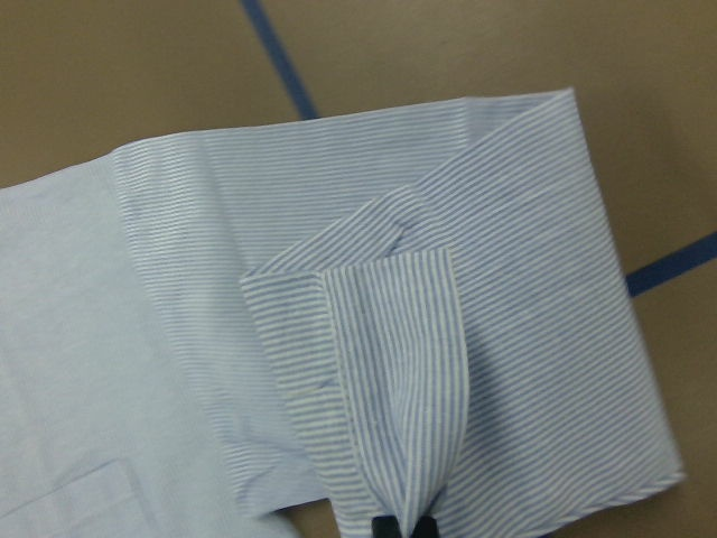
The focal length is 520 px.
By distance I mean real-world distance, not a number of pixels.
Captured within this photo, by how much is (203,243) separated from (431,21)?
16.4 centimetres

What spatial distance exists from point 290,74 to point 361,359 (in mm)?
181

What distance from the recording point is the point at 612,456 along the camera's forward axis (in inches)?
8.28

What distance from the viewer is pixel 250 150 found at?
0.926 ft

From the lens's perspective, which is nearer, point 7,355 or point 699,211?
point 699,211

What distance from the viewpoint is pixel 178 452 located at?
0.286 meters

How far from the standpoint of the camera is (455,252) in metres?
0.231

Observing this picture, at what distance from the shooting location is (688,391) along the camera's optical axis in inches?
8.80

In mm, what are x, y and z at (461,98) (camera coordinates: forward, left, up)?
(253, -49, 83)

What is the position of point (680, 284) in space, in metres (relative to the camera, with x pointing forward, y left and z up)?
(0.225, -0.140, -0.007)

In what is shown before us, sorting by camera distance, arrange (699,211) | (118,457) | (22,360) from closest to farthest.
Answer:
(699,211) < (118,457) < (22,360)

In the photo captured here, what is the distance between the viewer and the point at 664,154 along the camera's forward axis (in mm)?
228

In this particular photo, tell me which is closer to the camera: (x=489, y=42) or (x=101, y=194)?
(x=489, y=42)

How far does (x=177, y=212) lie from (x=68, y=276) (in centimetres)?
8.8

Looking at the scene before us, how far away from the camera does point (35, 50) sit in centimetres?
33.3

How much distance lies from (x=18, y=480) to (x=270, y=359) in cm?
24.7

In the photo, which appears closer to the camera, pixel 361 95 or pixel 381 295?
pixel 381 295

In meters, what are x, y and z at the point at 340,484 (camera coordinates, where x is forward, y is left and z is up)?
(0.170, 0.007, -0.071)

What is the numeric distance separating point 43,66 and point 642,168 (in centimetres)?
35.4

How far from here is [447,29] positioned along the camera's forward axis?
257 mm

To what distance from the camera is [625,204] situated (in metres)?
0.232

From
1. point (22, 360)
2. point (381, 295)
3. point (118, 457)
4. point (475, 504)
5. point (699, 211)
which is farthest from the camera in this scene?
point (22, 360)

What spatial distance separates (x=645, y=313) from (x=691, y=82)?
0.103m
